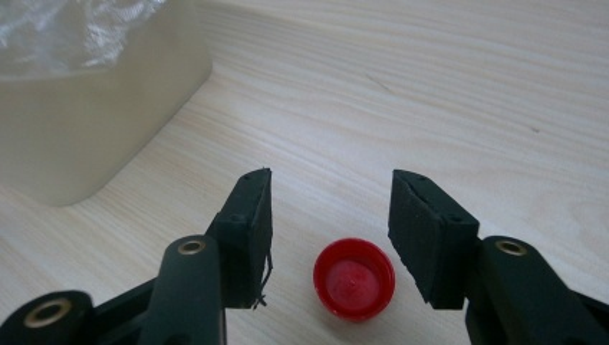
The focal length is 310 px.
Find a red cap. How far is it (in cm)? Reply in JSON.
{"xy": [354, 276], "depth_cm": 13.6}
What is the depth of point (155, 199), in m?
0.167
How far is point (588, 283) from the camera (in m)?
0.129
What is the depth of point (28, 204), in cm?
17.2
